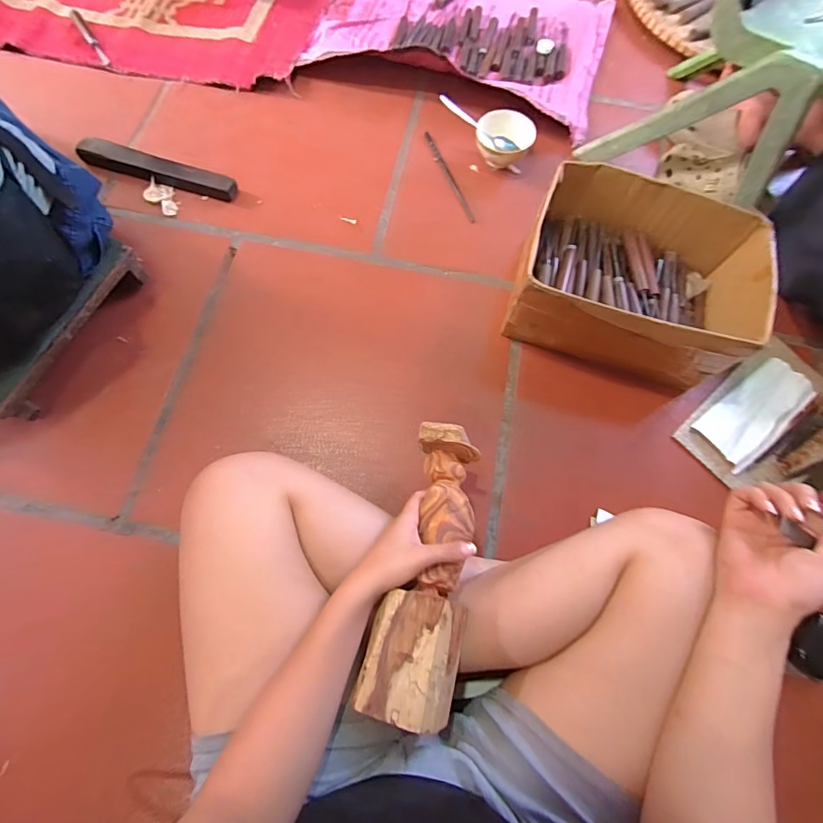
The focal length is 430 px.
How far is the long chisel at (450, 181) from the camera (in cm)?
81.7
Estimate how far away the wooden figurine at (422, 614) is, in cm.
47.3
